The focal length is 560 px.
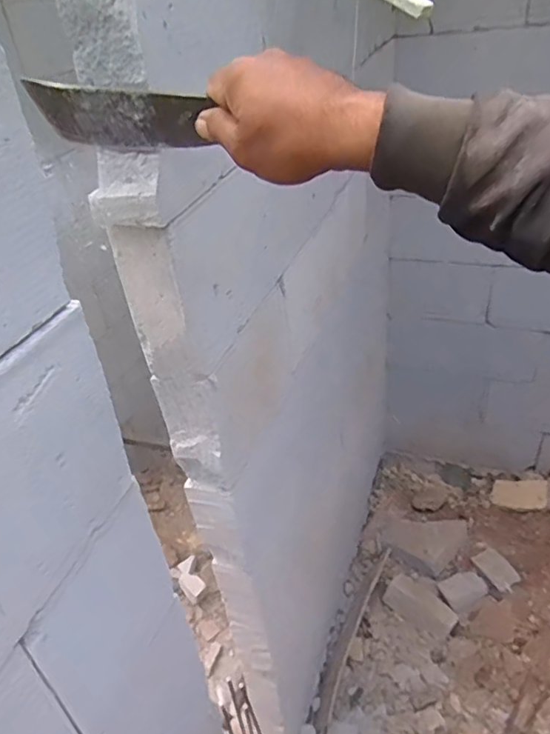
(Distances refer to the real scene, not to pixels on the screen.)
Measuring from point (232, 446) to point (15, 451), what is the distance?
15.38 inches

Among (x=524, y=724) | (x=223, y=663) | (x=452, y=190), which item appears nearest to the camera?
(x=452, y=190)

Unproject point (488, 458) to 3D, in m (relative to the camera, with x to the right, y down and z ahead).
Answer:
(0.813, 0.351, 2.162)

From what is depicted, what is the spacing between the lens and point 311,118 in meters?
0.351

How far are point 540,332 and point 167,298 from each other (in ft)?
5.115

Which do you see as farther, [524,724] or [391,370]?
[391,370]

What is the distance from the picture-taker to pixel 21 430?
37.8cm

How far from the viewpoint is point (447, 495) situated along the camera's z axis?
2091 mm

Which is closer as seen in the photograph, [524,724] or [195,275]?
[195,275]

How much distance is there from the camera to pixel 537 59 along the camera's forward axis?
55.34 inches

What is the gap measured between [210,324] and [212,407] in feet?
0.349

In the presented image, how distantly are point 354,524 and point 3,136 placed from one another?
6.026 ft

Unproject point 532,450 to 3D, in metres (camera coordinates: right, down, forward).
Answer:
(0.942, 0.308, 2.088)

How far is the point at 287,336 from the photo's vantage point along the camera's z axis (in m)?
0.925

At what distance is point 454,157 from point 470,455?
2.025m

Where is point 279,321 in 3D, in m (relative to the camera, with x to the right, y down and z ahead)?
(0.006, -0.071, 0.878)

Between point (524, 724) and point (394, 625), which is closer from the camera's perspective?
point (524, 724)

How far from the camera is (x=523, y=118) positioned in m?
0.320

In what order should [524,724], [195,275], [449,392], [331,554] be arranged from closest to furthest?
[195,275] < [524,724] < [331,554] < [449,392]

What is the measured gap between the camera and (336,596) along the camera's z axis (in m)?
1.734

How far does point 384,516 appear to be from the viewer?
2038 mm

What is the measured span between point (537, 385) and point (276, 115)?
6.065ft

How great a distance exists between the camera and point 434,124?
32.8 centimetres
